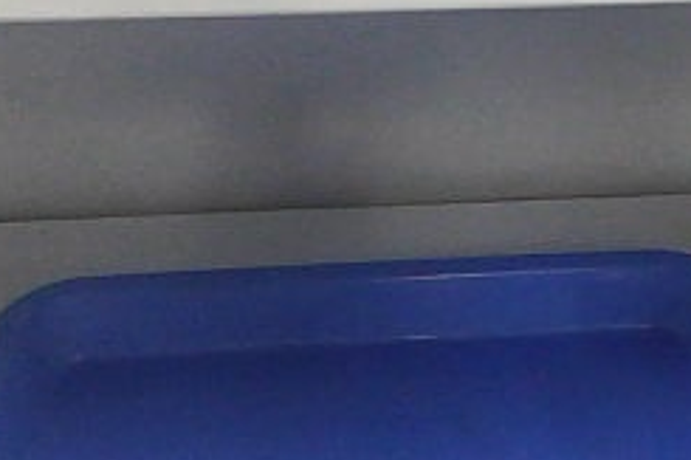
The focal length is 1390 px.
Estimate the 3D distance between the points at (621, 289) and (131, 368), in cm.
22.4
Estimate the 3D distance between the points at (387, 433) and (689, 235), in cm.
21.6
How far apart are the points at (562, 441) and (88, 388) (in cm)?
21.0
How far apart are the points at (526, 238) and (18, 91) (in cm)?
27.6
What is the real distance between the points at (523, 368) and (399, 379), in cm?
5.6
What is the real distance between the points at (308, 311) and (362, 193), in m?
0.14
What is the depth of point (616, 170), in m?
0.77
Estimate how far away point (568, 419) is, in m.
0.59
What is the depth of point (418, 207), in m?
0.76
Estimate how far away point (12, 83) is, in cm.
72.2
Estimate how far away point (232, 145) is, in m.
0.74
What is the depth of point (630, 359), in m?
0.63
